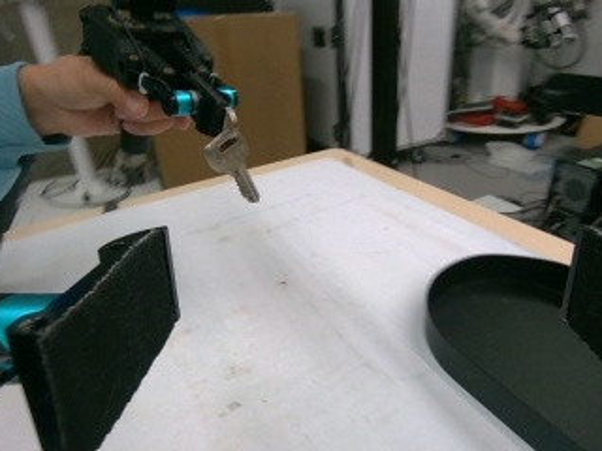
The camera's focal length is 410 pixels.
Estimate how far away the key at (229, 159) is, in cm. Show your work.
Physical size ≈ 2.3 cm
Endpoints: (212, 166), (247, 153)
Size in the image = √((247 − 212)² + (166 − 153)²) = 37 px
Distance = focal length × physical size / size in the image = 410 × 2.3 / 37 = 25.5 cm
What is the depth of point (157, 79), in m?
0.253
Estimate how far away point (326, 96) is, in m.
2.404
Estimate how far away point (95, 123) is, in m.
0.330
